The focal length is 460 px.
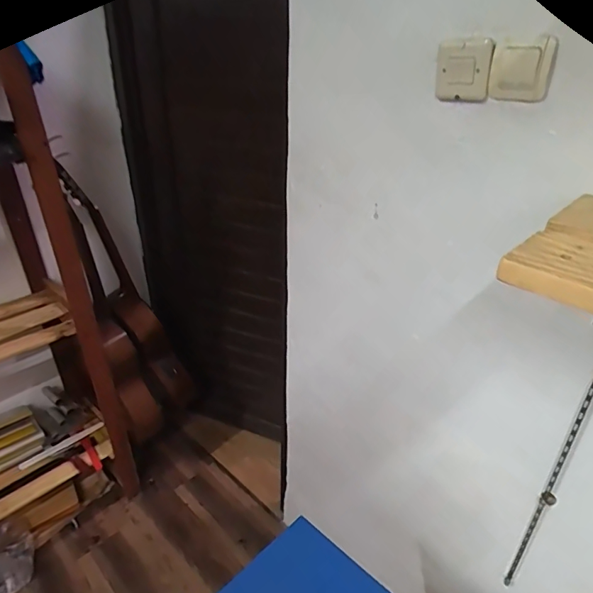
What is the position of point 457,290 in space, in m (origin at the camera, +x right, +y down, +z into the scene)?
(0.302, -0.011, 0.865)

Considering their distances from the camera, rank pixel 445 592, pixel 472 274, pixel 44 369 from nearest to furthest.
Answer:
pixel 472 274
pixel 445 592
pixel 44 369

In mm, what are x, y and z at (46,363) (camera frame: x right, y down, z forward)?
(-896, 240, 1651)

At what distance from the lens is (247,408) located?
2127 mm

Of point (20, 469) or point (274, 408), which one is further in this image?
point (274, 408)

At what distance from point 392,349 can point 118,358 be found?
948 millimetres

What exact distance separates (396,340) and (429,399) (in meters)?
0.163

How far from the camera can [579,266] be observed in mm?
413

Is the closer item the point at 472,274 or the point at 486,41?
the point at 486,41

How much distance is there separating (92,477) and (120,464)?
0.357 ft

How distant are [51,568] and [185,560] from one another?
447 millimetres

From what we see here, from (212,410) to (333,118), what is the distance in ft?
4.885

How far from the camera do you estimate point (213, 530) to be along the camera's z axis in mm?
1694

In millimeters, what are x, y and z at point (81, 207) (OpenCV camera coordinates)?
(-682, -282, 1459)

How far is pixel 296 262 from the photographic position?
44.93 inches

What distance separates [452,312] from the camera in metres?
0.903

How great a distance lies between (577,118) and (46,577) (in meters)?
1.922

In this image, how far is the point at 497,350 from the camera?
883mm

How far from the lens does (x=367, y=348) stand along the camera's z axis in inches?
44.79

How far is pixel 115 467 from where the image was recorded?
1805 millimetres

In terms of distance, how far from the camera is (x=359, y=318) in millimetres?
1122

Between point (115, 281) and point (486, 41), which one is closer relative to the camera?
point (486, 41)

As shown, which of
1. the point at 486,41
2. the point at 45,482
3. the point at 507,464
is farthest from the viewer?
the point at 45,482
